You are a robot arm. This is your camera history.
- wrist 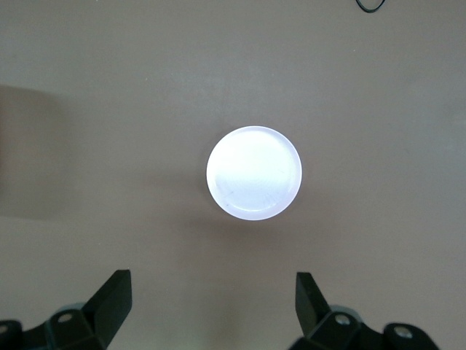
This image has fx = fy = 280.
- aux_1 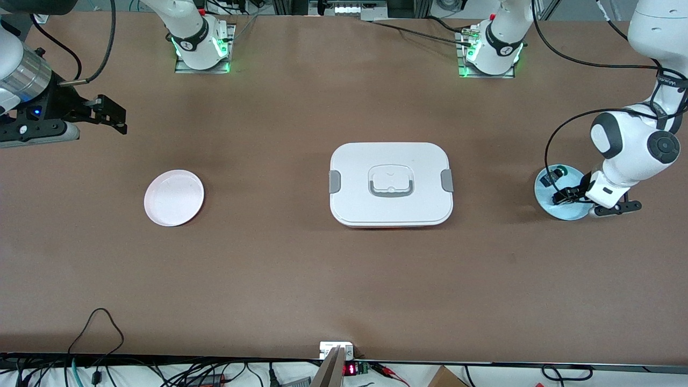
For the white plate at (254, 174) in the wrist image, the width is 184 mm.
